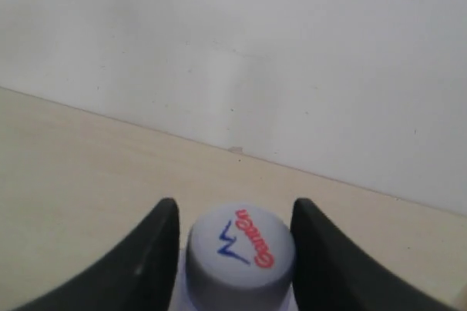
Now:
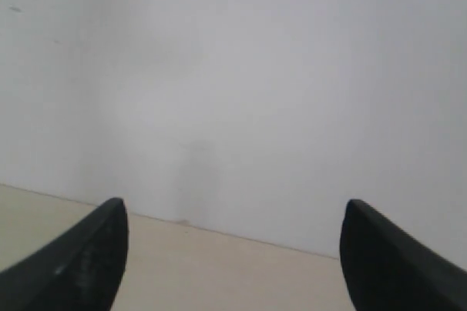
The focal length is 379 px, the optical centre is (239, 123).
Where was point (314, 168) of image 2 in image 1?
[408, 81]
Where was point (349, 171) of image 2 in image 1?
[456, 86]
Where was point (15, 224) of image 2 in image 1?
[42, 134]
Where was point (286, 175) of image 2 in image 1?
[367, 90]
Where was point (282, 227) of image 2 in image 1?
[353, 157]
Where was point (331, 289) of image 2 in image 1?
[414, 232]
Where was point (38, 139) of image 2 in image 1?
[67, 39]
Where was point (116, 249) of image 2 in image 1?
on the gripper
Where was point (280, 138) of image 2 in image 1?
[365, 39]
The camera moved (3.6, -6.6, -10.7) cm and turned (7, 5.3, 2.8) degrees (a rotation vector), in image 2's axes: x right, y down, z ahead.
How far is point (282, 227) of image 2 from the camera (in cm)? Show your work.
In image 1: (353, 157)
Lens distortion: small
Without the rotation = (353, 157) rotated by (-7, -5.3, -2.8) degrees = (320, 198)
Shift in x = 320 − 282 = 38 px
Pixels from centre = 320 − 239 = 81 px
Depth = (focal length × move right − pixels from centre × move ahead) ÷ shift = (379 × 3.6 − 81 × (-10.7)) ÷ 38 = (1364.4 − (-866.7)) ÷ 38 = 2231.1 ÷ 38 = 58.7 cm
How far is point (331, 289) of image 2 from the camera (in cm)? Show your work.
In image 1: (414, 232)
Lens distortion: small
Without the rotation = (414, 232) rotated by (-7, -5.3, -2.8) degrees = (385, 271)
Shift in x = 385 − 331 = 54 px
Pixels from centre = 385 − 239 = 146 px
Depth = (focal length × move right − pixels from centre × move ahead) ÷ shift = (379 × 3.6 − 146 × (-10.7)) ÷ 54 = (1364.4 − (-1562.2)) ÷ 54 = 2926.6 ÷ 54 = 54.2 cm
